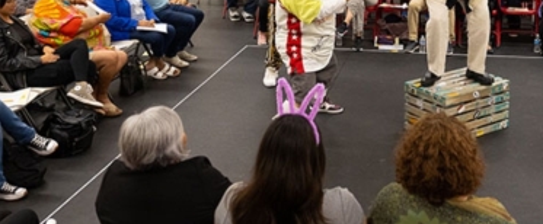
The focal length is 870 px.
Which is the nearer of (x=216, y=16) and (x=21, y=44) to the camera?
(x=21, y=44)

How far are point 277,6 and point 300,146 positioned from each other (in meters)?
3.17

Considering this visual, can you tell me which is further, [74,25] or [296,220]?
[74,25]

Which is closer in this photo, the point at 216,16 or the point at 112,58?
the point at 112,58

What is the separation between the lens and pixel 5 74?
5986 mm

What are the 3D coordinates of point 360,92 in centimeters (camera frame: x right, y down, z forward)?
(71, -16, 695)

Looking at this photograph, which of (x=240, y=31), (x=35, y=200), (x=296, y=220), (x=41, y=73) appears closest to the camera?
(x=296, y=220)

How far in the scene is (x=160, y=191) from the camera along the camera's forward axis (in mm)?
2970

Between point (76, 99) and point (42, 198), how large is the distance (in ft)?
4.55

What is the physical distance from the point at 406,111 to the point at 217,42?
11.7 ft

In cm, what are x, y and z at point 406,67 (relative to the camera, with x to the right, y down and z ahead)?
(123, -40, 779)

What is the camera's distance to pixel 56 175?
5.26m

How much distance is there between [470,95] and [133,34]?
3.02 m

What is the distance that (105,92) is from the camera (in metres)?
6.58

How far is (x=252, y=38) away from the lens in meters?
9.18

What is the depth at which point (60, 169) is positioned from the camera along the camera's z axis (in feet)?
17.6

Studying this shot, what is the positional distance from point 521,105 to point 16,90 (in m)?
3.61

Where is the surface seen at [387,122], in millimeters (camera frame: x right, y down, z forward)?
(826, 79, 6116)

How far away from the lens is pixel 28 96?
18.1 feet

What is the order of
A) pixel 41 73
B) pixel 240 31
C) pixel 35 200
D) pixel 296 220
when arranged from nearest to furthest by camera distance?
1. pixel 296 220
2. pixel 35 200
3. pixel 41 73
4. pixel 240 31

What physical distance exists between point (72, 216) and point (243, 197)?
2147mm

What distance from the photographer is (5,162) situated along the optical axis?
5.08 meters

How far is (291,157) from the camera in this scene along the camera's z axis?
8.72 ft
